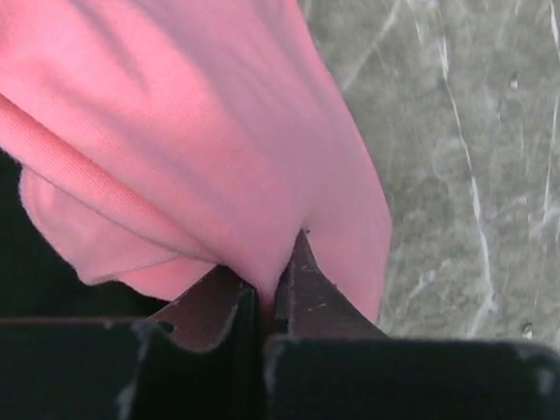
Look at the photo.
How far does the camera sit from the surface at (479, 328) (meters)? roughly 0.382 m
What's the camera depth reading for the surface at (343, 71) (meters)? roughly 0.366 m
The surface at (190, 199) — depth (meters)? roughly 0.117 m
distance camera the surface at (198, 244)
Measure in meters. roughly 0.121 m
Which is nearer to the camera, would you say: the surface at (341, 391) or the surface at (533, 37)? the surface at (341, 391)
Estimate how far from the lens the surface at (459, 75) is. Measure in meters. roughly 0.376 m
